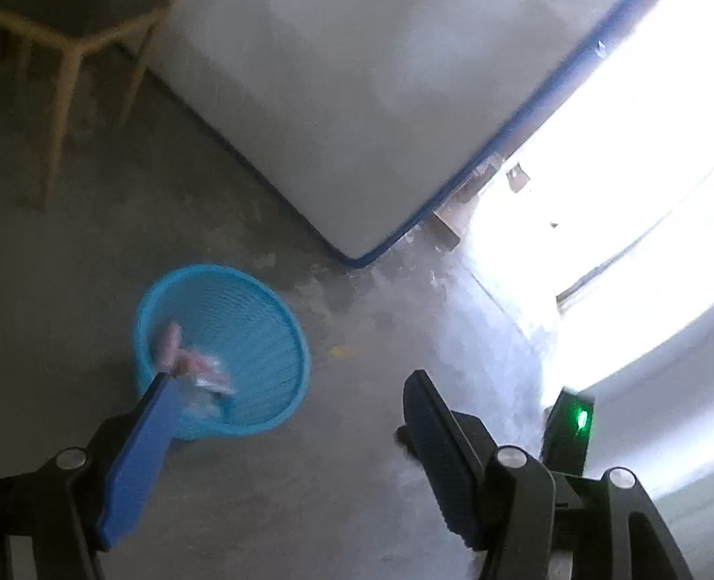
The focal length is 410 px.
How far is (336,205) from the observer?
1.096 meters

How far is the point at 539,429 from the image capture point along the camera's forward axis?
4.571ft

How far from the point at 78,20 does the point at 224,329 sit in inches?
22.44

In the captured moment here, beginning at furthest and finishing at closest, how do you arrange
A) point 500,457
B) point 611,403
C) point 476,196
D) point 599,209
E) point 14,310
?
point 599,209
point 476,196
point 611,403
point 14,310
point 500,457

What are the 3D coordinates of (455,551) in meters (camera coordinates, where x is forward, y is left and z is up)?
(0.842, -0.266, -0.638)

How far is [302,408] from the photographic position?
2.646ft

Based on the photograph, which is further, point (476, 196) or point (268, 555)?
point (476, 196)

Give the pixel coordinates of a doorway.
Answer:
[690,153]

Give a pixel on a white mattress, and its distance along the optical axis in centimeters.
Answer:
(391,20), 82.1 centimeters

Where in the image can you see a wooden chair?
[52,7]

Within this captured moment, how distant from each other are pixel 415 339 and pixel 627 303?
120.5 cm

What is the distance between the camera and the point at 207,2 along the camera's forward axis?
902 millimetres

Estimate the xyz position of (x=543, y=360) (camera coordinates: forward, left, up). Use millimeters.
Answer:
(1720, -862, -320)

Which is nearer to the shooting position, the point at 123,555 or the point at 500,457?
the point at 500,457

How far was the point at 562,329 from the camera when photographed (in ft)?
6.740

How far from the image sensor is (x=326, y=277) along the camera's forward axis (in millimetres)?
1079

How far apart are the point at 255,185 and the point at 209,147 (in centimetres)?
17.8

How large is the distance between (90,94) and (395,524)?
135.7 cm

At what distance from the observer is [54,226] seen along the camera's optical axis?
64.2cm

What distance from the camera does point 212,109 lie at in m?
1.066
